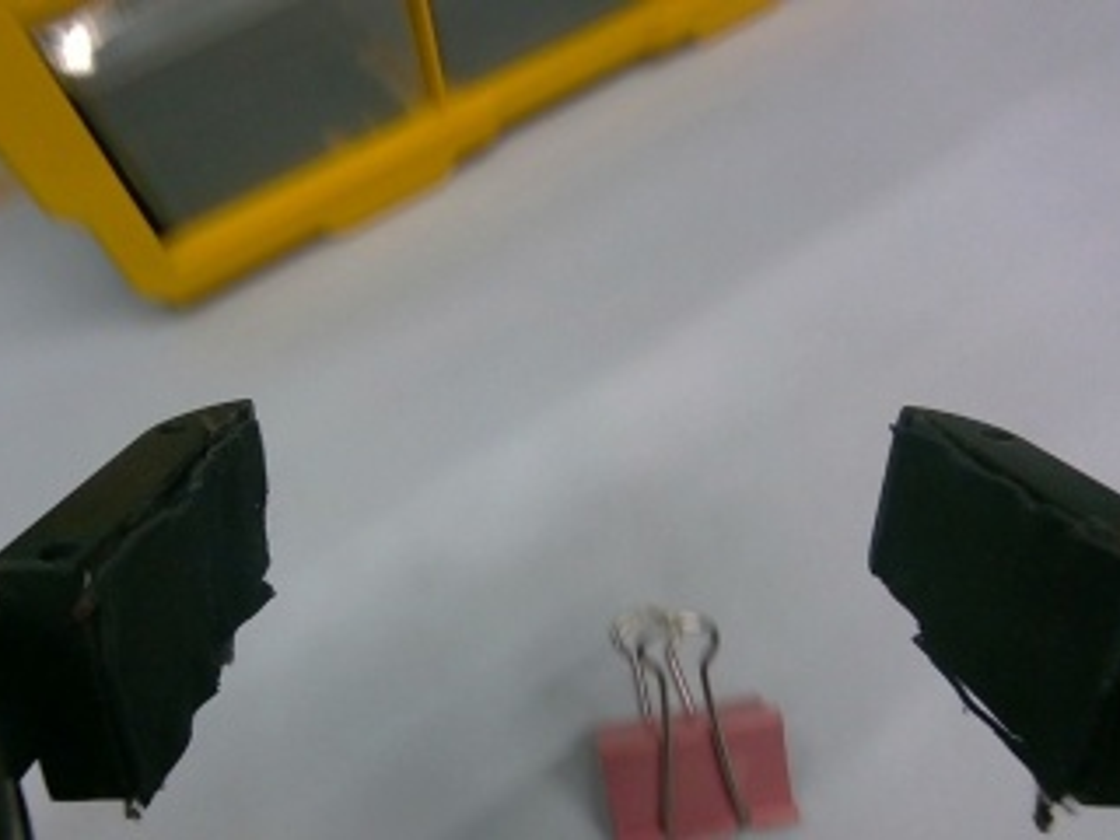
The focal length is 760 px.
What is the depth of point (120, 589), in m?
0.067
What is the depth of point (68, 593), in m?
0.063
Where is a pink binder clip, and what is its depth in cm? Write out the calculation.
Position in the image: (694, 764)
Edges: (599, 736), (775, 708)
Apparent size = sqrt((775 - 599)**2 + (736 - 708)**2) = 178 px
Physical size ~ 4.1 cm
Depth = focal length * physical size / apparent size = 760 * 4.1 / 178 = 17.5 cm
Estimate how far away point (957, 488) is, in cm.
8.2
